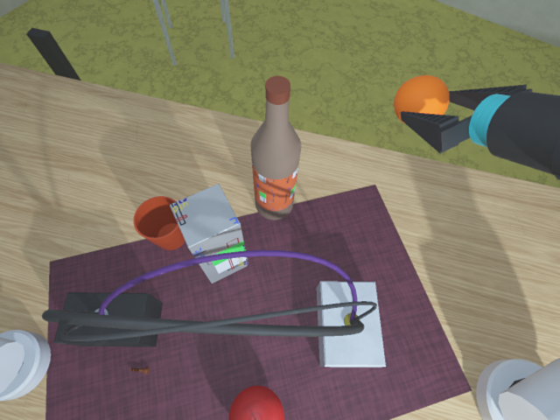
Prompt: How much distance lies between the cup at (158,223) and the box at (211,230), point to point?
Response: 23.0 cm

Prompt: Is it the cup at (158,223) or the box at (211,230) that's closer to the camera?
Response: the box

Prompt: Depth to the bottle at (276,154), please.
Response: 46.0 cm

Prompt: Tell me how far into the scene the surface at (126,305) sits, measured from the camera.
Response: 48.1 cm

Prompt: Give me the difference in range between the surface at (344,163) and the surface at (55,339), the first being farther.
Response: 24.6 cm

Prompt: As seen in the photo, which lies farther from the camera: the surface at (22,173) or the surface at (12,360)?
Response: the surface at (22,173)

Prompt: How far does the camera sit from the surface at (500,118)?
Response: 33.0 cm

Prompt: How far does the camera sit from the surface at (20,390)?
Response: 47.5 cm

